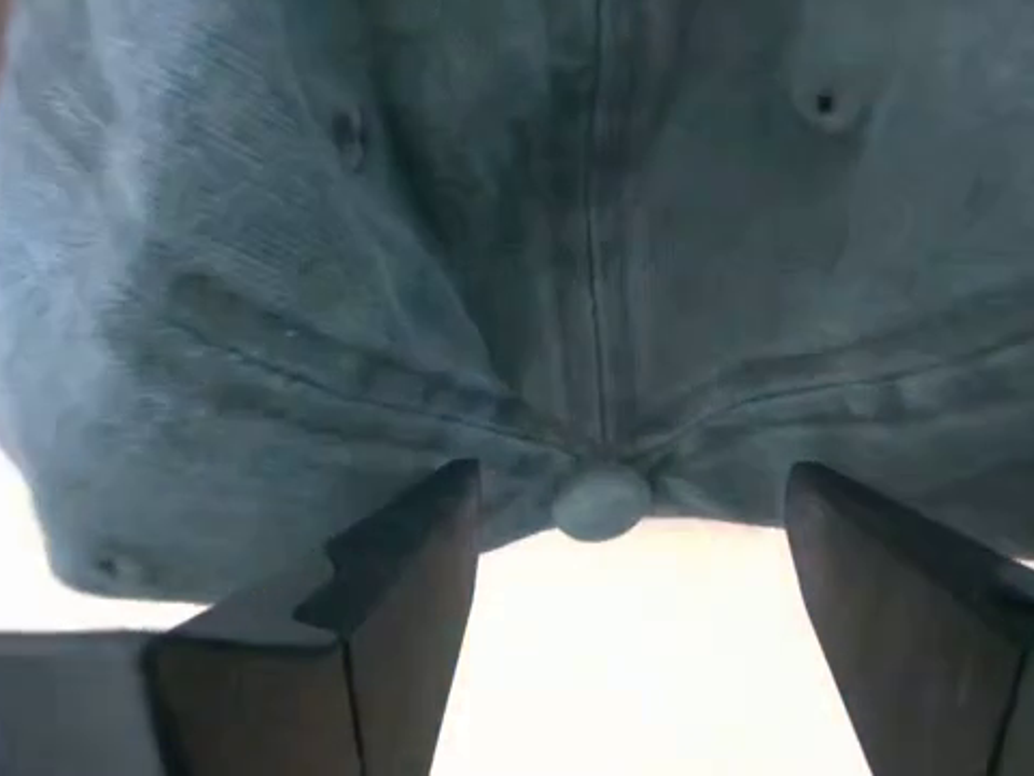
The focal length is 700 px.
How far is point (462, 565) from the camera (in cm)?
9.0
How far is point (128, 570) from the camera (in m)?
0.102
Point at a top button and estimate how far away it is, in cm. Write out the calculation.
Pixel: (604, 503)
Endpoints: (571, 536), (635, 472)
Size in pixels = √((635 - 571)² + (536 - 472)²) = 91 px
Actual size ≈ 1.6 cm
Depth = focal length · actual size / size in pixels = 700 · 1.6 / 91 = 12.3 cm
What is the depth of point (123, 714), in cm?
3.5
